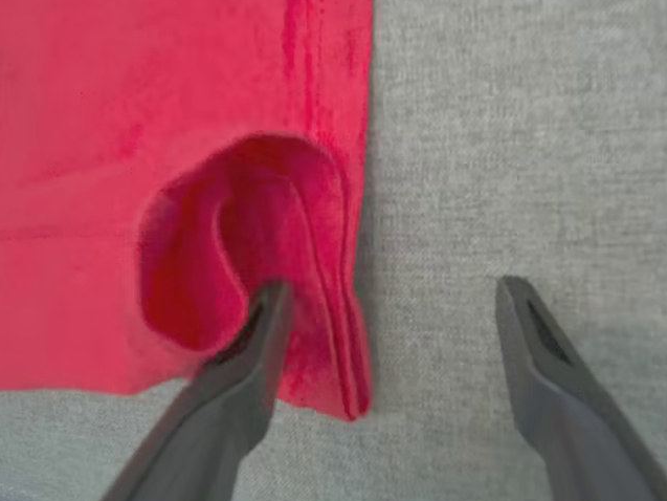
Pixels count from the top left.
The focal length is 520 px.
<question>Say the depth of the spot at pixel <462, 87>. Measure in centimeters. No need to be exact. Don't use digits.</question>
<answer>Eleven centimetres.</answer>
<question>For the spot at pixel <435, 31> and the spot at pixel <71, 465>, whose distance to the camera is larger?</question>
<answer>The spot at pixel <71, 465>.</answer>
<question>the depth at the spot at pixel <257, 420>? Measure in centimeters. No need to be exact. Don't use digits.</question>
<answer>Nine centimetres.</answer>
